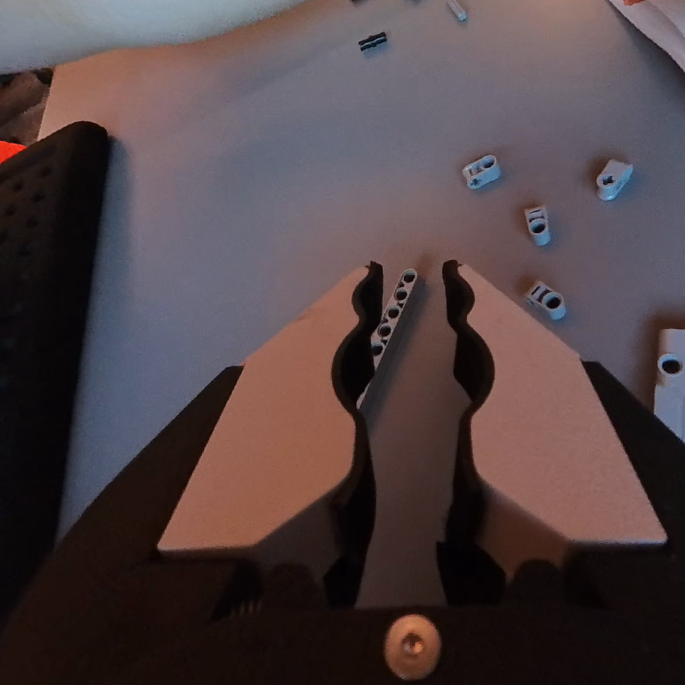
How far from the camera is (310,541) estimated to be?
72mm

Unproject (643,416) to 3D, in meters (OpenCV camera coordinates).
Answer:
(0.052, 0.012, 0.076)

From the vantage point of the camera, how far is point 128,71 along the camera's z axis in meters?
0.396

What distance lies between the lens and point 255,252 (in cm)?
25.4

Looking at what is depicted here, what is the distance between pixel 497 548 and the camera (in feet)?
0.237

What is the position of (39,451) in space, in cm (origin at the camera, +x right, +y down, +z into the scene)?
(-13.5, 4.9, 25.7)

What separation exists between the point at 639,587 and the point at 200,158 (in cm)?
31.3

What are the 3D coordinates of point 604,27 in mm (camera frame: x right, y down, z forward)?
(121, -145, 195)

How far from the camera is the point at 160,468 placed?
0.268ft

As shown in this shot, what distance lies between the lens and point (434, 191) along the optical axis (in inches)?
8.31

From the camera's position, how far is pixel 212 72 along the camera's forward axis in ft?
1.112

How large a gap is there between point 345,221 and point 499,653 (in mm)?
203

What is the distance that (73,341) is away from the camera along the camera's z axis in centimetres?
28.8

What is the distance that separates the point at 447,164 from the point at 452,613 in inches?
7.79

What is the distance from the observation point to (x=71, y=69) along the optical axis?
0.446m
